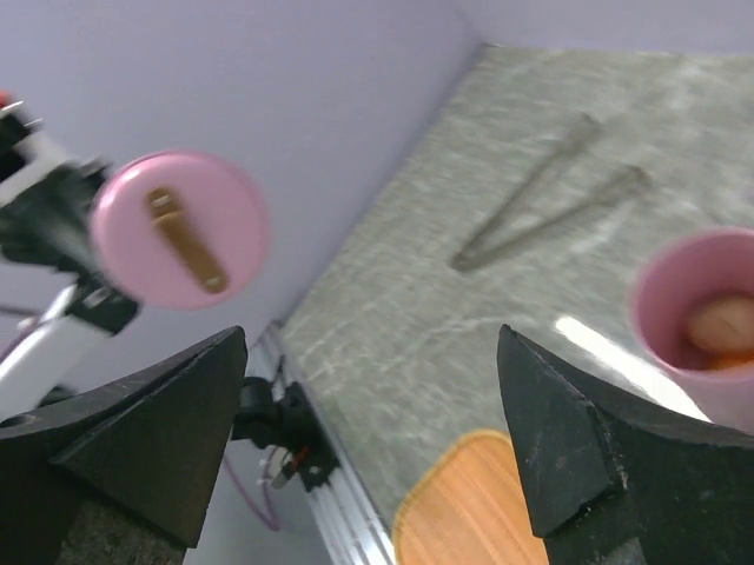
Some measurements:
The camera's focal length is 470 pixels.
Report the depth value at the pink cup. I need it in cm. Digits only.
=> 34.5
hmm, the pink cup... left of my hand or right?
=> right
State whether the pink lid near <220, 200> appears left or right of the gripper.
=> left
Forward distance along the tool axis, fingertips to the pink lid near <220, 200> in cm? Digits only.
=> 14.9
